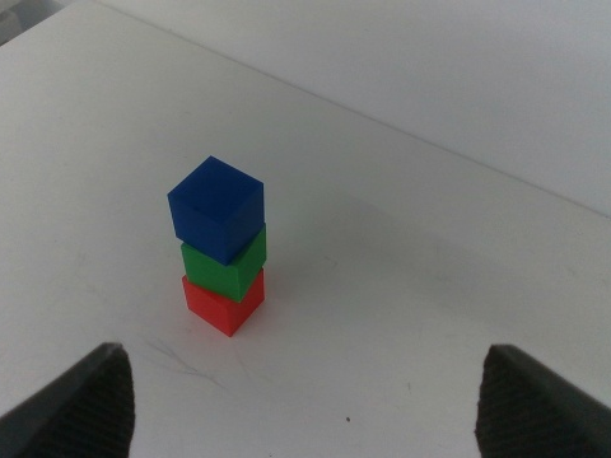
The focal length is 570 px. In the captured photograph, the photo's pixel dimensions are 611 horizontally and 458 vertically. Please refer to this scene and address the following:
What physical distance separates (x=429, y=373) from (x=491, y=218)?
20.0 cm

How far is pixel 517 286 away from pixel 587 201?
0.143m

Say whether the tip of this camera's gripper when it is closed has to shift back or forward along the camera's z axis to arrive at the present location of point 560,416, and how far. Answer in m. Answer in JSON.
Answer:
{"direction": "back", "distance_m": 0.027}

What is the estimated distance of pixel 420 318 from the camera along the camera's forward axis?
530mm

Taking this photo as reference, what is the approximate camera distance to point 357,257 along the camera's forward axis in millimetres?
569

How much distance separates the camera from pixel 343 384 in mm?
482

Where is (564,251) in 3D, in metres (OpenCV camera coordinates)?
(0.258, 0.022, 0.594)

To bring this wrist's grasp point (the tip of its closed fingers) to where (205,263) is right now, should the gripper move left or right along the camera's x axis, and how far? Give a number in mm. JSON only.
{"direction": "left", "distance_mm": 77}

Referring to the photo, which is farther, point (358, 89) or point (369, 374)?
point (358, 89)

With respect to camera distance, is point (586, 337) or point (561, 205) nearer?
point (586, 337)

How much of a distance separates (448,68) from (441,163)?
0.108 meters

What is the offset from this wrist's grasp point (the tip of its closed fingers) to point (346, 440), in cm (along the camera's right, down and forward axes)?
(3.2, 13.3, 33.4)

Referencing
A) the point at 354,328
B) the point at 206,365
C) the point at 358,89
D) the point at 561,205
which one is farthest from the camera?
the point at 358,89

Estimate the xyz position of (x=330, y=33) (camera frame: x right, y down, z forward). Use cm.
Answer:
(2.8, -22.1, 65.7)

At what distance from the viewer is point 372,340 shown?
51.2 cm

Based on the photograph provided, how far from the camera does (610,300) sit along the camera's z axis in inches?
22.00

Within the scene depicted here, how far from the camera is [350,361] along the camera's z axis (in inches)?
19.56

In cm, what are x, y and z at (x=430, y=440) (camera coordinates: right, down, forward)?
(9.8, 16.6, 45.9)

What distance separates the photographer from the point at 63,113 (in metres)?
0.671

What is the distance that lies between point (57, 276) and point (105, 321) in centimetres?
7.0

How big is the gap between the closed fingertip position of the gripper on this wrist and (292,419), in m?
0.362

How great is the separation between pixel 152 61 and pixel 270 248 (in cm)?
34.2

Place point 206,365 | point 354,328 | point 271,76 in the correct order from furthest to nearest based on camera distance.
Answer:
1. point 271,76
2. point 354,328
3. point 206,365

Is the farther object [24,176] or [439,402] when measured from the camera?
[24,176]

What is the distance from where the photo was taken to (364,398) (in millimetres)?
476

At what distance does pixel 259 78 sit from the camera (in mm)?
739

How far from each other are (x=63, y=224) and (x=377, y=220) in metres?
0.320
